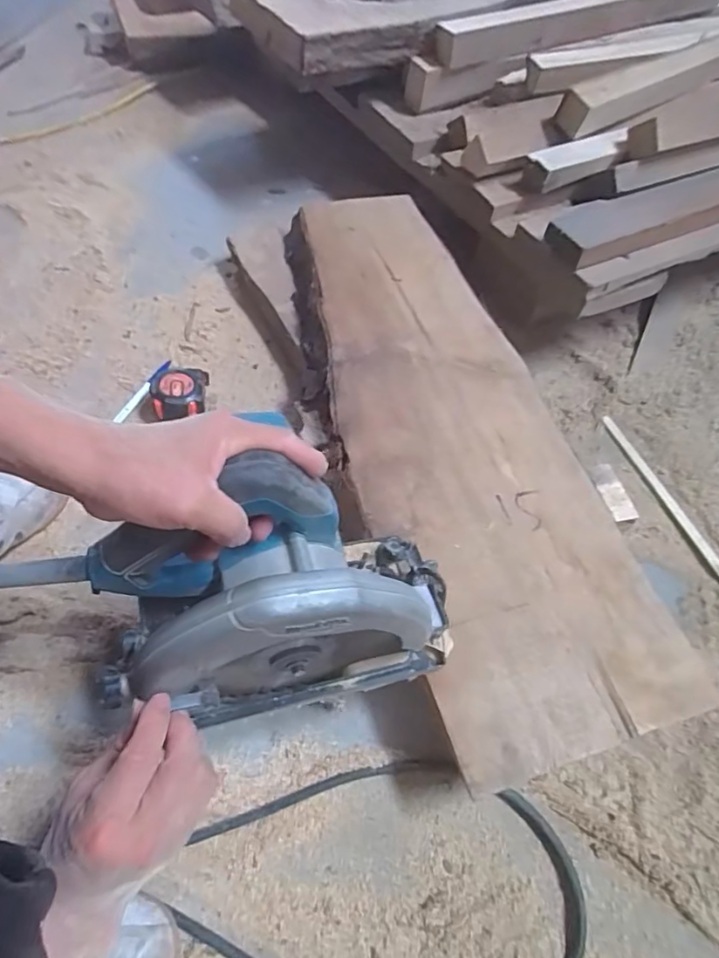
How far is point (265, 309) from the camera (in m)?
0.737
